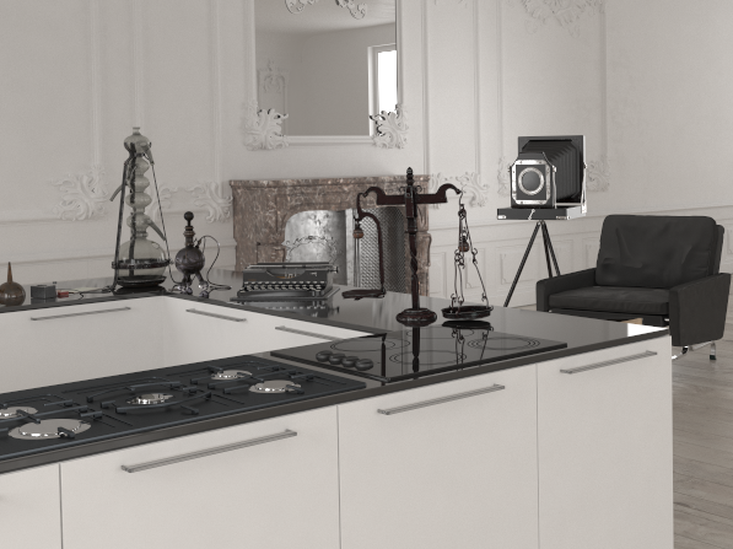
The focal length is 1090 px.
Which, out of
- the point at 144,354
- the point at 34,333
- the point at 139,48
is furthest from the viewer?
the point at 139,48

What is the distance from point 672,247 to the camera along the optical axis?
7.08 m

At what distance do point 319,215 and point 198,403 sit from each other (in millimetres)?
6210

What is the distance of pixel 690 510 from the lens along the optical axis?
4235 mm

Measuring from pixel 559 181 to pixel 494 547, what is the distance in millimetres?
5087

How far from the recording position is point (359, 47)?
28.0 feet

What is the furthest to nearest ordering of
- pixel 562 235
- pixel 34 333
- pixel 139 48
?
1. pixel 562 235
2. pixel 139 48
3. pixel 34 333

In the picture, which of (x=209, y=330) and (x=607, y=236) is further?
(x=607, y=236)

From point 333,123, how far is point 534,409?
5873mm

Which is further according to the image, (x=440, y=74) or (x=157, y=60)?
(x=440, y=74)

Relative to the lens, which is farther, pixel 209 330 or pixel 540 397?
pixel 209 330

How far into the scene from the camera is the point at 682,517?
4.16 m

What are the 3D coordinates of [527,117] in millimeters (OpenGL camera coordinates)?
(1463, 1430, -9741)

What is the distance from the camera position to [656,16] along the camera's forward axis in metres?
10.8

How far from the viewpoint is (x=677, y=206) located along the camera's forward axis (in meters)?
11.2

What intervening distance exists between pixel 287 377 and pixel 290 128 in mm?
5748

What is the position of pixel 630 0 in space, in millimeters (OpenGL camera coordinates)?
(2634, 2734, -10524)

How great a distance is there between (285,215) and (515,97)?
296 centimetres

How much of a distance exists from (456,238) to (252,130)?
7.22 feet

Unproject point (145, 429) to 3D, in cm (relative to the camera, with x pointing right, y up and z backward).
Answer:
(-43, -30, -218)

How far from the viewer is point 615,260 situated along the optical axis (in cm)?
729

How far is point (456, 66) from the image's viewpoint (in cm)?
917

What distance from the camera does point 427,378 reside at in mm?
2586
